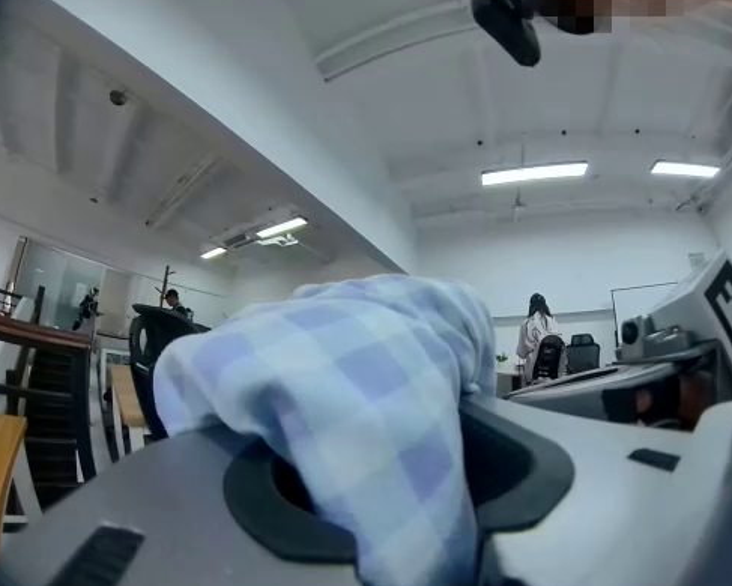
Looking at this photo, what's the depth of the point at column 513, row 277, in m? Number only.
3.046
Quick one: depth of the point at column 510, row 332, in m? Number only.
2.941
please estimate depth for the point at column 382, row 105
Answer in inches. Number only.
78.6
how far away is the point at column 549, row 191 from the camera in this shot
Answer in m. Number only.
2.582
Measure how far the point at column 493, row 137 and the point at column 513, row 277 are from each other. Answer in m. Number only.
2.053
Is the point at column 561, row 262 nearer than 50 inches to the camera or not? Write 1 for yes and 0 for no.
0
